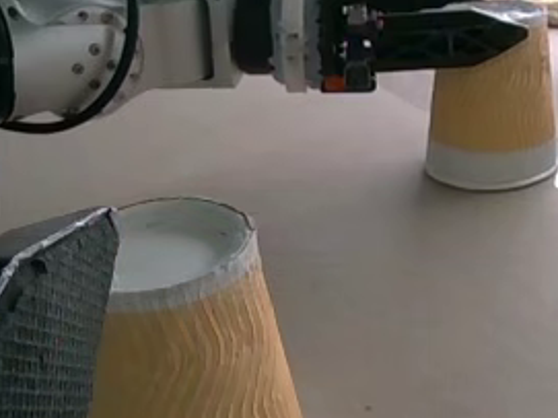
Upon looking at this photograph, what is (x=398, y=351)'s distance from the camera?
0.991 feet

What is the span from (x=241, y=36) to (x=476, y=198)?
0.141 metres

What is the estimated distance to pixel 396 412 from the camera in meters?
0.272

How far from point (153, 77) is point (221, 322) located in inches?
8.45

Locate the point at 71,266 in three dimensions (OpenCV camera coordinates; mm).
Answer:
(-22, 6, 89)

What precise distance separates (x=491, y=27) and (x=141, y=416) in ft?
0.849

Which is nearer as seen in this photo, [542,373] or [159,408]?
[159,408]

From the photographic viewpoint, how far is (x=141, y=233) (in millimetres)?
233

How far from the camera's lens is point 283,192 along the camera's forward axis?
1.365 ft

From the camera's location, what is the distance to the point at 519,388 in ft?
0.902

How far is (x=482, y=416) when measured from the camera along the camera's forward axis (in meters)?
0.266

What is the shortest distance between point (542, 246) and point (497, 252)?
0.80 inches

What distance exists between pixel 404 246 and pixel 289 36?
0.369 ft

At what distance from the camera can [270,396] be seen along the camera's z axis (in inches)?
9.16

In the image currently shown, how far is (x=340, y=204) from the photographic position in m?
0.400

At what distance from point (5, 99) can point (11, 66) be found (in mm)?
15

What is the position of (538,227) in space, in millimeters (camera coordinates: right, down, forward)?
(118, 8, 367)

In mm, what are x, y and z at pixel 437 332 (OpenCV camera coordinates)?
(60, 46, 310)

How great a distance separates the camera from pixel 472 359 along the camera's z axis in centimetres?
29.2
